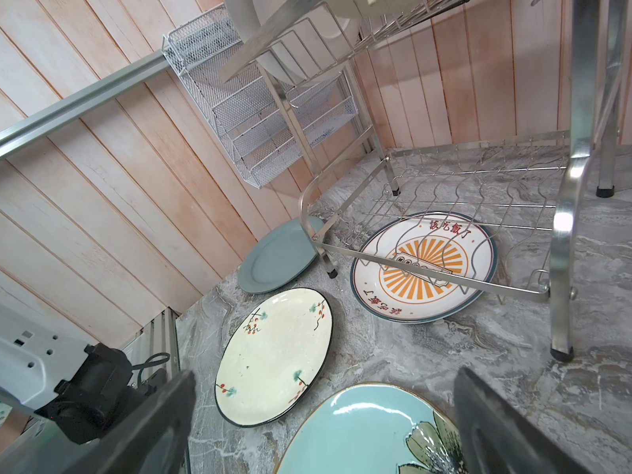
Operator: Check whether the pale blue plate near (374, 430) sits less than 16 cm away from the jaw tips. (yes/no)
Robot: no
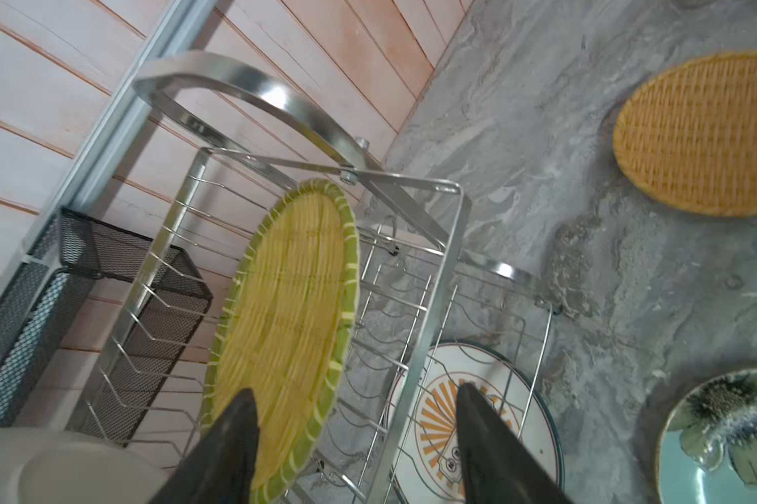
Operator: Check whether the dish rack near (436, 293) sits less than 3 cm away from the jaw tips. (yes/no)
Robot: no
